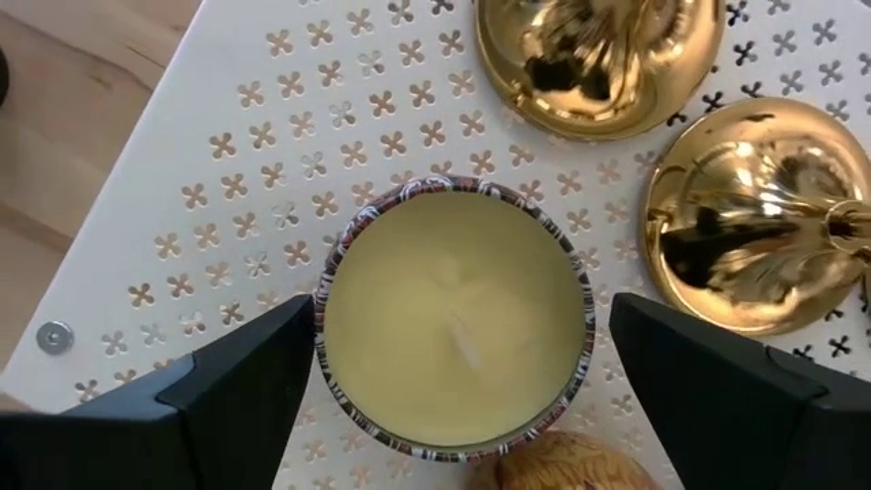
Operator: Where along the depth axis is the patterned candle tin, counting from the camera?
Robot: ~95 millimetres
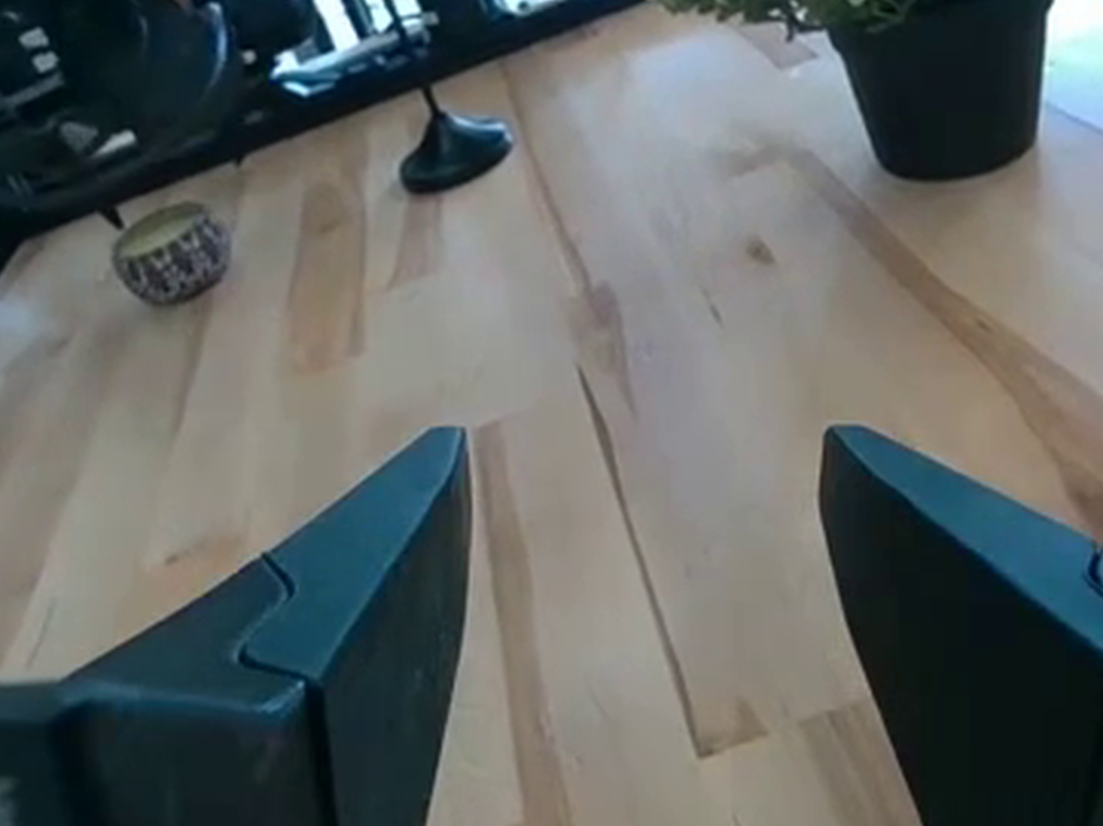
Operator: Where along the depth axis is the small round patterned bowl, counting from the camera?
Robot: ~531 millimetres
